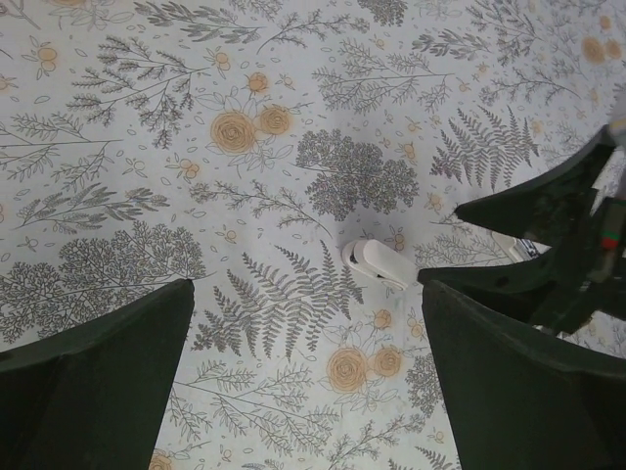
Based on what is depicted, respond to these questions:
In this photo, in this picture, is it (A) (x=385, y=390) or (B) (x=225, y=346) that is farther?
(A) (x=385, y=390)

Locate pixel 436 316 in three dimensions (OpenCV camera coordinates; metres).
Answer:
(0.043, 0.027, 0.134)

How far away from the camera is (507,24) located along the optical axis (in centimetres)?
46.1

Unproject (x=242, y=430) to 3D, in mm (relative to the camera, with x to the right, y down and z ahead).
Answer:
(-60, 157, 311)

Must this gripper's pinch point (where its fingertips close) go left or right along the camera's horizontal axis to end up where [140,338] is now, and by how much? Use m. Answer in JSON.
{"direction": "left", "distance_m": 0.045}

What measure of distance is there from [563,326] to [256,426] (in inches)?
9.46

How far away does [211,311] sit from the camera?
12.45 inches

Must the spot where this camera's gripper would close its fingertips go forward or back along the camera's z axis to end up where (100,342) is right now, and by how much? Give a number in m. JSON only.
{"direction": "back", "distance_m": 0.062}

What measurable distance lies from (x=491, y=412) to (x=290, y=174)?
0.286m

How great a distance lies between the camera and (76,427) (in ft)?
0.257

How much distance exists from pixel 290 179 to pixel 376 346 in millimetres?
174

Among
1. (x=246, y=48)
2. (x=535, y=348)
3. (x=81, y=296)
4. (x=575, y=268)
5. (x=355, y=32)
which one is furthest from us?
(x=355, y=32)

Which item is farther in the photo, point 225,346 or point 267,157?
point 267,157

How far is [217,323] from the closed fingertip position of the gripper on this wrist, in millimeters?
191

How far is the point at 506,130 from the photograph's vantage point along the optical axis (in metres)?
0.438

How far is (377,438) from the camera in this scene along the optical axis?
34.4cm

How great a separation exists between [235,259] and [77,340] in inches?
9.48

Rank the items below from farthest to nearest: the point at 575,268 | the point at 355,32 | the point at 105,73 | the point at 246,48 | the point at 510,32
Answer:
the point at 510,32 > the point at 355,32 > the point at 246,48 > the point at 105,73 > the point at 575,268

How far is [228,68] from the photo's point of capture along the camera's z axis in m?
0.348

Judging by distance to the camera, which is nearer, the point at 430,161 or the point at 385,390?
the point at 385,390

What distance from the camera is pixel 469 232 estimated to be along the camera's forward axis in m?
0.403

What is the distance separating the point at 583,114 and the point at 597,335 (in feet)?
0.904

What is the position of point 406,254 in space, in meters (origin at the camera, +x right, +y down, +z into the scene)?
(0.090, 0.014, 0.377)

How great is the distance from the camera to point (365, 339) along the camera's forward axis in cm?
35.3

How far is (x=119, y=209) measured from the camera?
12.03 inches

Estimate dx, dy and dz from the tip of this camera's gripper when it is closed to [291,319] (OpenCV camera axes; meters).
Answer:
(-0.017, 0.051, 0.186)

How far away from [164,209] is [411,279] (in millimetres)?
222
